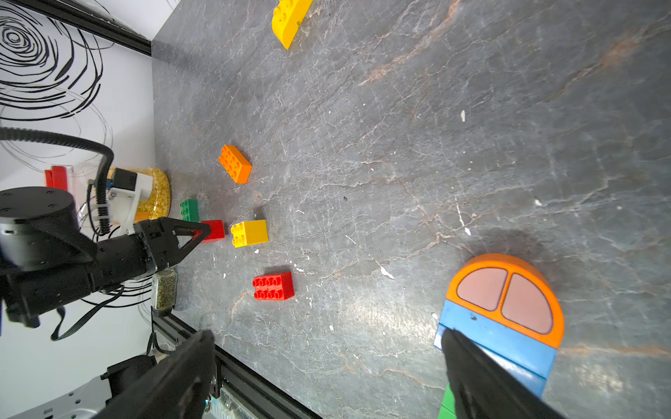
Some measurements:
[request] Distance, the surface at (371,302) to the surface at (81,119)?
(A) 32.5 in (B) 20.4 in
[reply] A
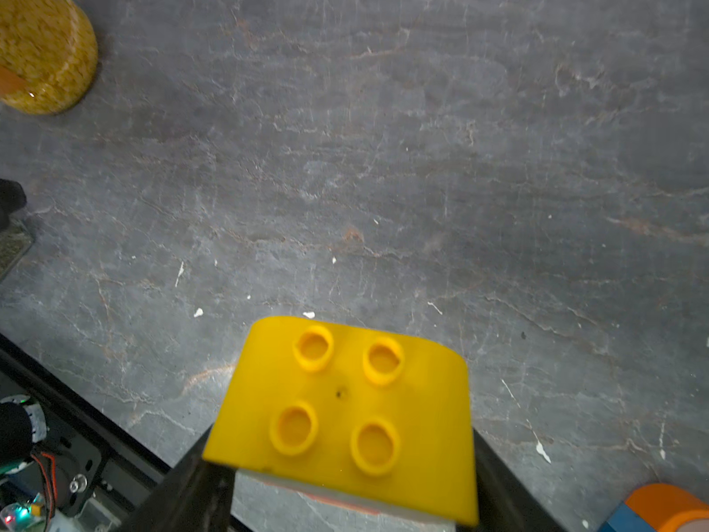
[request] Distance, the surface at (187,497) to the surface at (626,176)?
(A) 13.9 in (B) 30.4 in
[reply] A
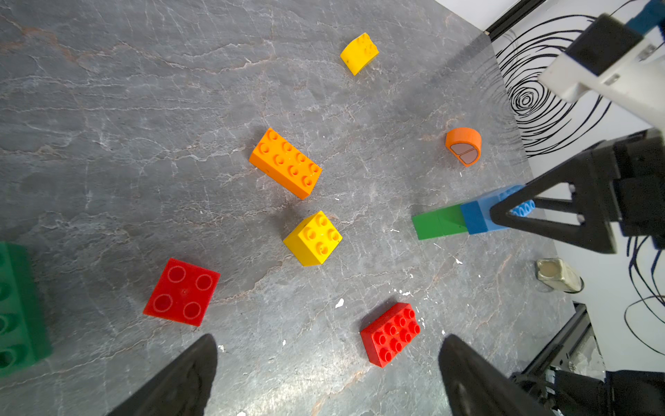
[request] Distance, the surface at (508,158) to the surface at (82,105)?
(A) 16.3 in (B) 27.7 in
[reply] B
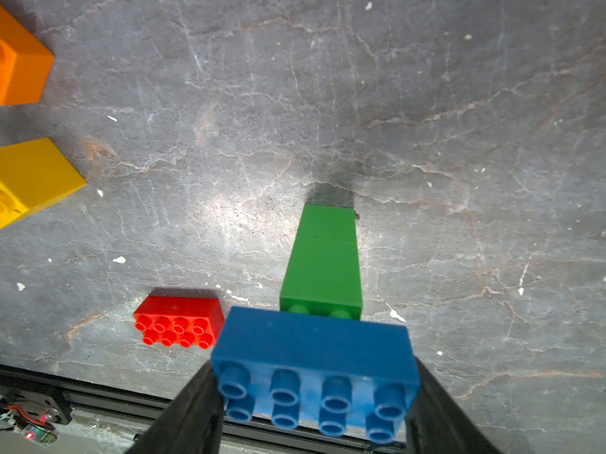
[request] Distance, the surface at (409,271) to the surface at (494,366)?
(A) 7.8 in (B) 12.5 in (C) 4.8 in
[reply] C
